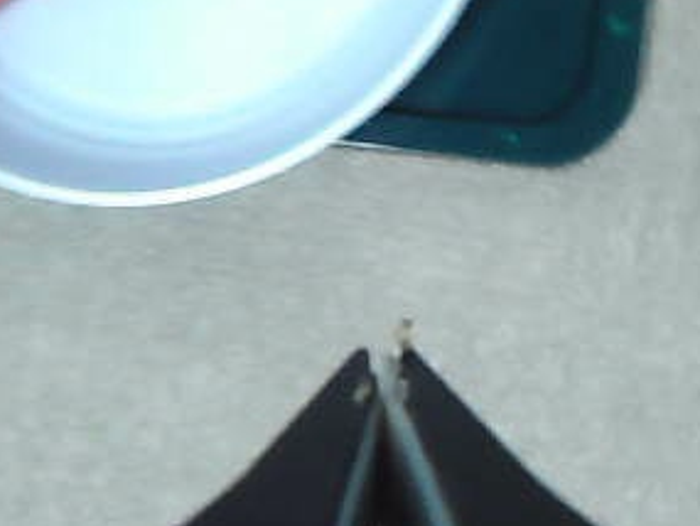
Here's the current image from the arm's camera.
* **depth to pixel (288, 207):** 308 millimeters.
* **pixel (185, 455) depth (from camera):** 314 millimeters.
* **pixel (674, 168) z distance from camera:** 288 millimeters.
